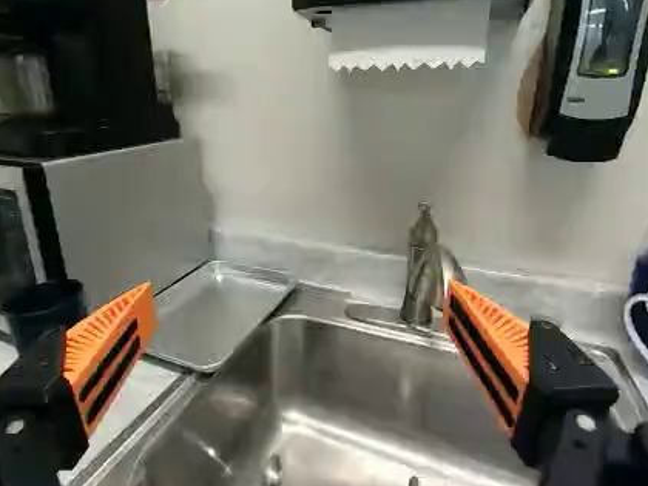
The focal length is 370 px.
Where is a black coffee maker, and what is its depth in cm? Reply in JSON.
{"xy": [51, 54], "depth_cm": 60.7}
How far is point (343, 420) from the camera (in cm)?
69.7
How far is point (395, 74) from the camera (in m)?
0.673
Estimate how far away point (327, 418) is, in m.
0.705
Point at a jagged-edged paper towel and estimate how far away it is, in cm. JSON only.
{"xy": [442, 31], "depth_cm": 46.0}
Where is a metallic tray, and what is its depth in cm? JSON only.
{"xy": [215, 307], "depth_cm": 73.9}
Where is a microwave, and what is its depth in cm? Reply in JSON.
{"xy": [116, 219], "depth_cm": 61.9}
